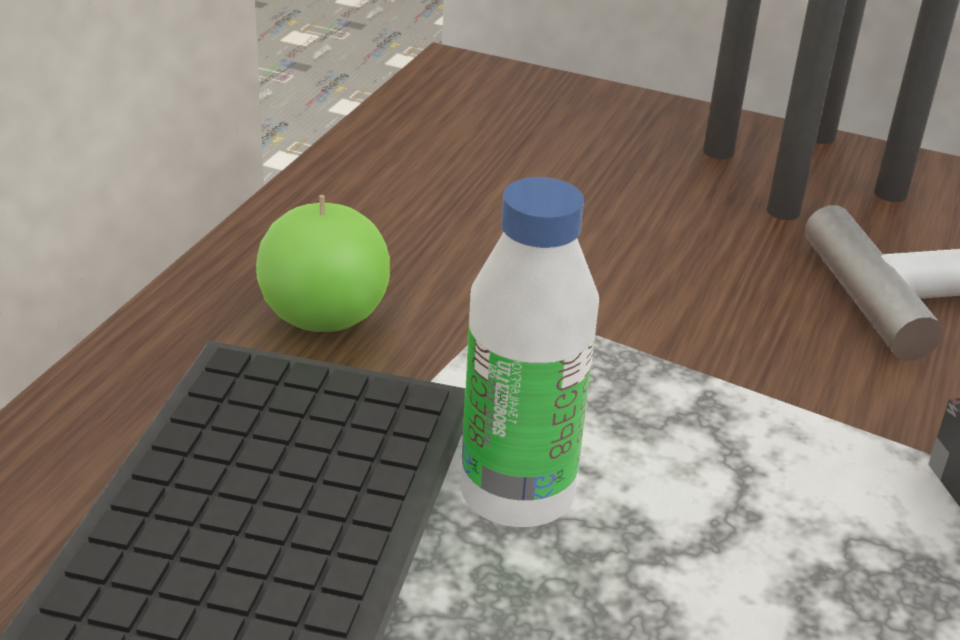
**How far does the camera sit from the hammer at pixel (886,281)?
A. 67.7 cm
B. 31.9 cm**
A.

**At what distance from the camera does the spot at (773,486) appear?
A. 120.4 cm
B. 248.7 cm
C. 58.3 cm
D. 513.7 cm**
C.

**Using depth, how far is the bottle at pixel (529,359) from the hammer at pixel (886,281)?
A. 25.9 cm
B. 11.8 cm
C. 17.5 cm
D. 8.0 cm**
A.

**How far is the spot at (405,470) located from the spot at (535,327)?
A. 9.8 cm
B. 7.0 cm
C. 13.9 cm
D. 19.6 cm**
A.

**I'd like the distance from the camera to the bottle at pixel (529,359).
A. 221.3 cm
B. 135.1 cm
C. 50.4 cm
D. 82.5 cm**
C.

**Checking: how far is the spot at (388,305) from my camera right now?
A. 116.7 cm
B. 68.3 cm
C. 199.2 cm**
B.

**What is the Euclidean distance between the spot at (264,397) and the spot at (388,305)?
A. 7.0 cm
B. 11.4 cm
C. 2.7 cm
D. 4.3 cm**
B.

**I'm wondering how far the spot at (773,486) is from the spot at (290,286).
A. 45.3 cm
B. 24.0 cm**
B.

